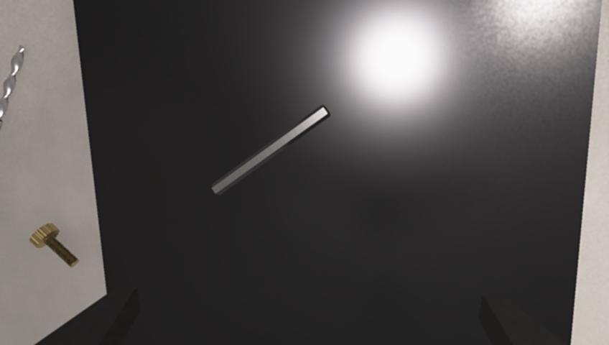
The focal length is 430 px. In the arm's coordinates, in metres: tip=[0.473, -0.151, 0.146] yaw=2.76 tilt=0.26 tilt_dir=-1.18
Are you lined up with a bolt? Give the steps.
Bolt: at (51, 240)
Spot straight below the gripper: (344, 214)
Offset right in the picture ≈ -0.137 m
Offset up in the picture ≈ -0.022 m
Picture right, in the arm's axes = (cos(yaw), sin(yaw)) = (cos(2.76), sin(2.76)) = (-0.928, 0.372)
Picture up, in the arm's axes = (-sin(yaw), cos(yaw)) = (-0.372, -0.928)
Move = offset right * picture right + offset up * picture up = -0.137 * (-0.928, 0.372) + (-0.022) * (-0.372, -0.928) = (0.135, -0.031) m
New position = tip + move = (0.473, -0.151) + (0.135, -0.031) = (0.608, -0.182) m
Distance to move = sqrt(0.135^2 + (-0.031)^2) = 0.139 m
Lined up (within 0.02 m)? 0.139 >= 0.02, so no
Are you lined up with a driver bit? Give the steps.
Driver bit: at (271, 149)
Spot straight below the gripper: (344, 214)
Offset right in the picture ≈ -0.030 m
Offset up in the picture ≈ 0.026 m
Picture right, in the arm's axes = (cos(yaw), sin(yaw)) = (cos(2.76), sin(2.76)) = (-0.928, 0.372)
Picture up, in the arm's axes = (-sin(yaw), cos(yaw)) = (-0.372, -0.928)
Move = offset right * picture right + offset up * picture up = -0.030 * (-0.928, 0.372) + 0.026 * (-0.372, -0.928) = (0.018, -0.035) m
New position = tip + move = (0.473, -0.151) + (0.018, -0.035) = (0.491, -0.186) m
Distance to move = sqrt(0.018^2 + (-0.035)^2) = 0.039 m
Lined up (within 0.02 m)? 0.039 >= 0.02, so no
